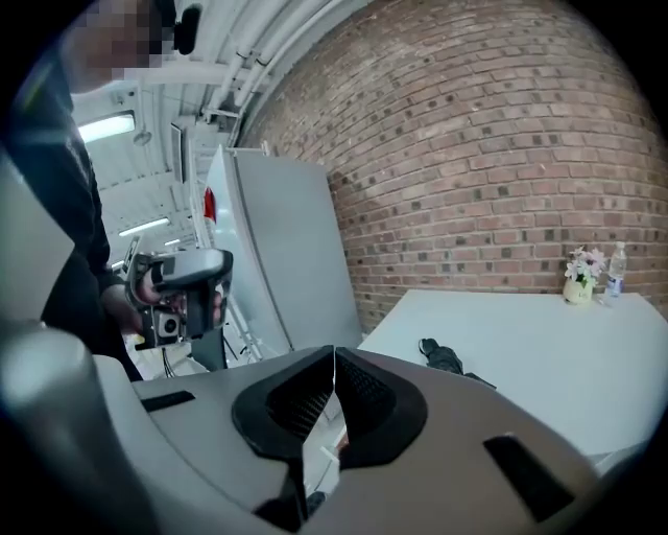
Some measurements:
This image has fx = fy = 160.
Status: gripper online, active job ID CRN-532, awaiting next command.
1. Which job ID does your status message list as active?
The active job ID is CRN-532.
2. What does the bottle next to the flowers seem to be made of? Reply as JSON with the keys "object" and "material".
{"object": "bottle", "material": "clear plastic"}
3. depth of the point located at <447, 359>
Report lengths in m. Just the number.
0.267
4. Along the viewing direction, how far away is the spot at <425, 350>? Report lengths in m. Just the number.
0.342
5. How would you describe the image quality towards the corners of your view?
The corners are dark and the view is curved, as with a fisheye lens.
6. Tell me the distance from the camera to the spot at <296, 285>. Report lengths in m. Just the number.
0.650
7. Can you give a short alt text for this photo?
A wide-angle view past a gripper's black fingertips shows a person holding a device on the left and a white table with flowers and a bottle on the right.
